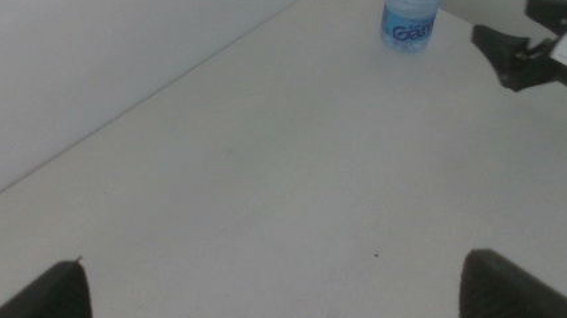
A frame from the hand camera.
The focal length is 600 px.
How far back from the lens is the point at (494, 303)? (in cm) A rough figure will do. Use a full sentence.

Relative to the camera, the point at (494, 303) sits at a depth of 10 cm.

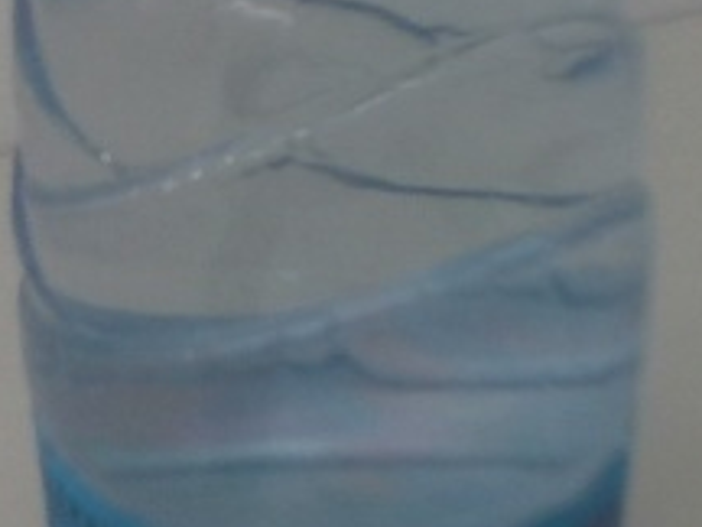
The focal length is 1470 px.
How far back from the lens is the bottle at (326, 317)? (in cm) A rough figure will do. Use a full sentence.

Relative to the camera, the bottle at (326, 317) sits at a depth of 29 cm.

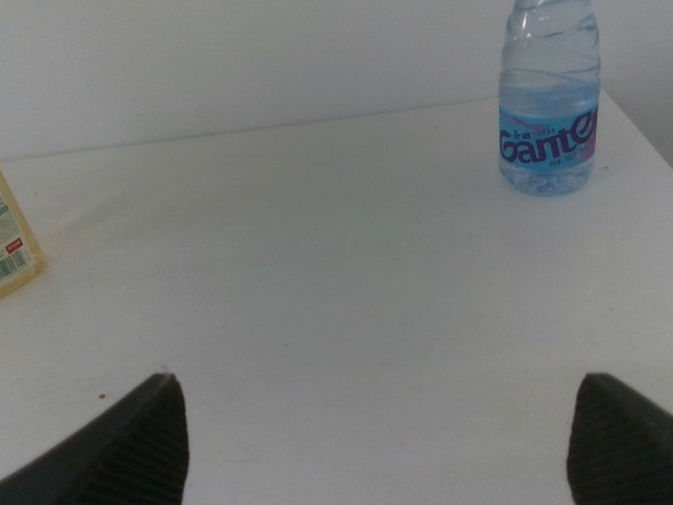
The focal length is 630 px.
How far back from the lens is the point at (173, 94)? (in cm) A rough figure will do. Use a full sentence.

Relative to the camera, the point at (173, 94) sits at a depth of 61 cm.

